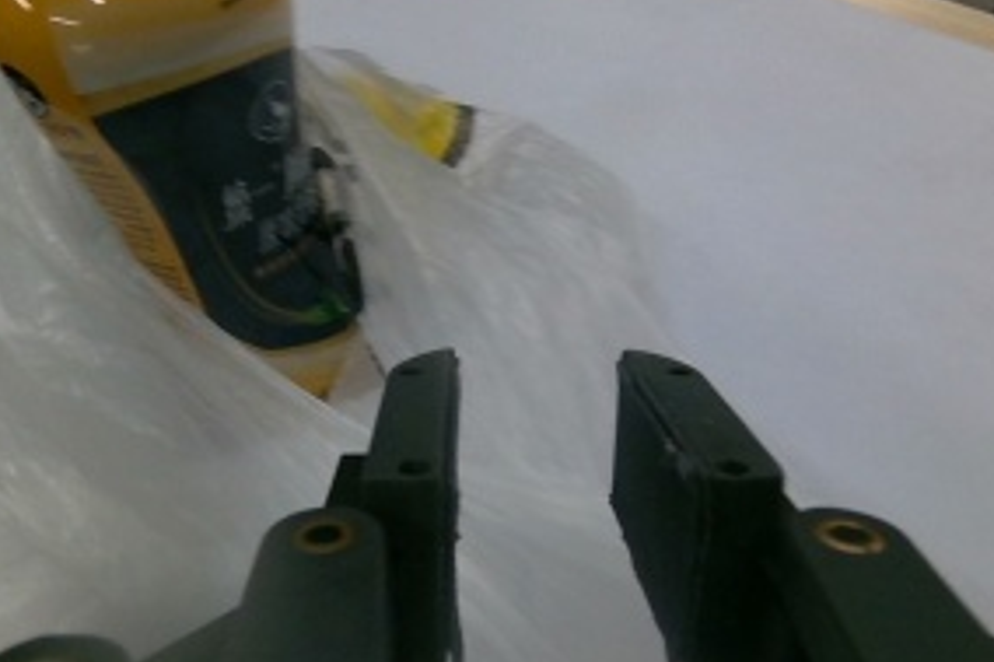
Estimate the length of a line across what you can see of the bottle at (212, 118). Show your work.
True span ≈ 5.0 cm
Edge pixels: (97, 195), (295, 63)
Apparent span = sqrt((295 - 97)^2 + (195 - 63)^2) = 238 px
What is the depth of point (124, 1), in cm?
12.9
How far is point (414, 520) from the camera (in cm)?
7.6
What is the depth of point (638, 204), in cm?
27.6
